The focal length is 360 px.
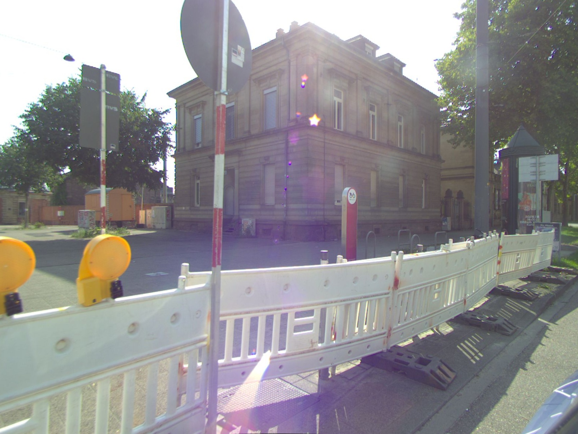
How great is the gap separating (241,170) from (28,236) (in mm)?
19125

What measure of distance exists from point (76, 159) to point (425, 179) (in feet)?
74.6

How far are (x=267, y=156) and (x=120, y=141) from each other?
7.78 m

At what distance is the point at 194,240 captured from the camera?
17470 mm

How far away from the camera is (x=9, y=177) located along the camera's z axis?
25.7 metres

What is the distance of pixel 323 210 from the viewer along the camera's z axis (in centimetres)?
1777

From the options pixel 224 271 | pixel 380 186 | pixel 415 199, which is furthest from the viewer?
pixel 415 199

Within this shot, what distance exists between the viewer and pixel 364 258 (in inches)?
439

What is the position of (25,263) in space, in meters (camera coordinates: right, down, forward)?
(-7.50, 1.26, 9.98)

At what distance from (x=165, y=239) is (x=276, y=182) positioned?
20.7ft

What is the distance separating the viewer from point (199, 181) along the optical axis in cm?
2401

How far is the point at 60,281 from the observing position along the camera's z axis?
6.89 meters

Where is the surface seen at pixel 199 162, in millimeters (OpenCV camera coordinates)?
(-5900, -3425, 23470)

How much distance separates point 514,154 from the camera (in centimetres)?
1555

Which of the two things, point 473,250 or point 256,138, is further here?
point 256,138

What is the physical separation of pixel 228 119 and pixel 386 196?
20968 mm

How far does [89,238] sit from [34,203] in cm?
2604

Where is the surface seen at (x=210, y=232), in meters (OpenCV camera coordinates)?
(-4.86, 0.94, 22.14)

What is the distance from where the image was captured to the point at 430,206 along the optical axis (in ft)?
87.9

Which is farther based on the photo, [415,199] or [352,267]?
[415,199]

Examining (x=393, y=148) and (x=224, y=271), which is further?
(x=393, y=148)

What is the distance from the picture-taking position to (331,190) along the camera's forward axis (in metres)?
18.2

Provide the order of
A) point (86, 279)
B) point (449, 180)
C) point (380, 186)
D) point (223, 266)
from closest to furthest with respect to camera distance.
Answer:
point (86, 279) → point (223, 266) → point (380, 186) → point (449, 180)
